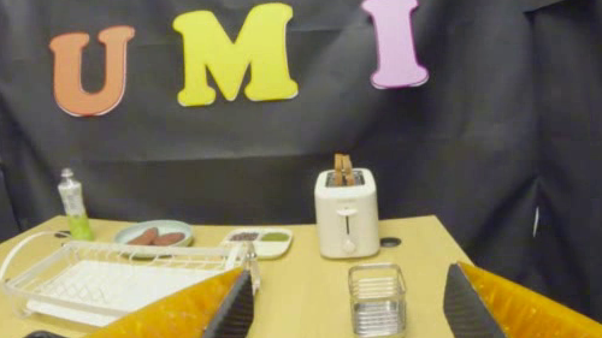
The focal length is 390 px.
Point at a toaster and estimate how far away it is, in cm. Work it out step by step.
Location: (342, 203)
Edge pixels: (316, 215), (377, 211)
Apparent span = √((377 − 316)² + (215 − 211)²) = 61 px
Physical span ≈ 12.0 cm
Depth = focal length × physical span ÷ apparent span = 390 × 12.0 ÷ 61 = 76.7 cm
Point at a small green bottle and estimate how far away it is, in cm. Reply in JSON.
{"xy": [69, 188], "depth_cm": 73.6}
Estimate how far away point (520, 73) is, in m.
1.100
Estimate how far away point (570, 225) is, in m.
0.932
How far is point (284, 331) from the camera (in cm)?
47.0
